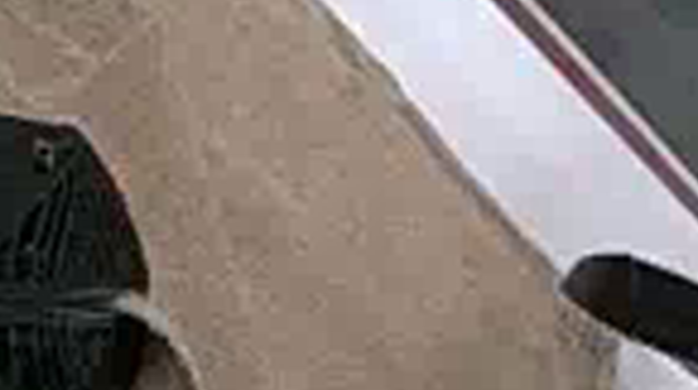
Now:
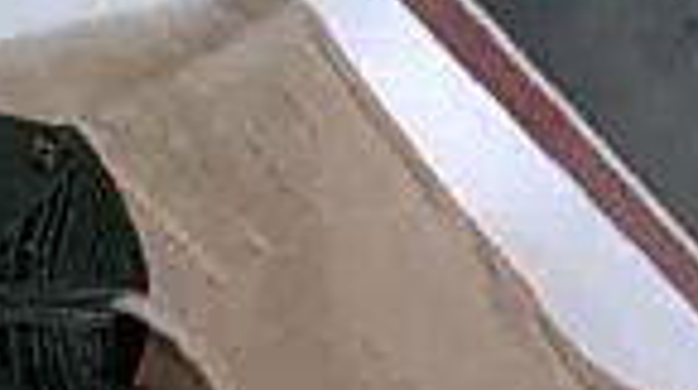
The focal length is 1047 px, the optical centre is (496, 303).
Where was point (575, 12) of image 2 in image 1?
out of view
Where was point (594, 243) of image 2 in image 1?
[596, 152]
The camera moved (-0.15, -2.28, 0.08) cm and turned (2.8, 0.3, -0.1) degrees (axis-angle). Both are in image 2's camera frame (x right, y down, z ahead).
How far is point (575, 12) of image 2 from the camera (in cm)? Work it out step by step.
In image 1: out of view, so can't triangulate
Depth ≈ 400.0 cm
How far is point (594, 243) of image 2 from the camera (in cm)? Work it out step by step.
In image 1: (596, 152)
Lens distortion: small
Without the rotation = (596, 152) rotated by (-2.8, -0.3, 0.1) degrees = (590, 204)
Parallax in y = 204 - 243 = -39 px
Pixels from centre = 204 - 303 = -99 px
Depth = (focal length × move down - pixels from centre × move ahead) / parallax = (1047 × (-2.28) - (-99) × 0.08) / (-39) = (-2387.16 - (-7.92)) / (-39) = -2379.24 / (-39) = 61.0 cm
